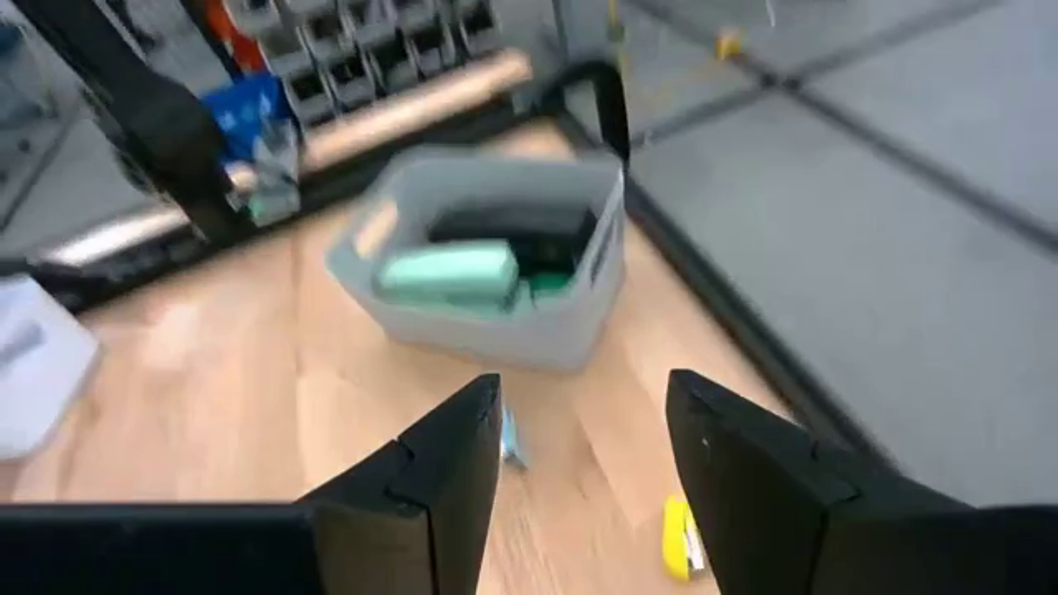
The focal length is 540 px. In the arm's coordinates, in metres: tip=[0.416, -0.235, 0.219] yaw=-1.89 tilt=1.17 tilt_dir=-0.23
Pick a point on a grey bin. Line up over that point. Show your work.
Grey bin: pixel (435, 180)
Where the gripper would land: below the image
Error right in the image ≈ -0.119 m
Error up in the image ≈ 0.322 m
Image right, in the arm's axes = (cos(yaw), sin(yaw)) = (cos(-1.89), sin(-1.89)) = (-0.314, -0.949)
Image up, in the arm's axes = (-sin(yaw), cos(yaw)) = (0.949, -0.314)
Move = error right · image right + error up · image up = -0.119 · (-0.314, -0.949) + 0.322 · (0.949, -0.314) = (0.343, 0.012) m
Target = tip + move = (0.416, -0.235) + (0.343, 0.012) = (0.759, -0.223) m
Distance to move = √(0.343² + 0.012²) = 0.343 m
Lined up to begin with (within 0.02 m)? 0.343 ≥ 0.02, so no
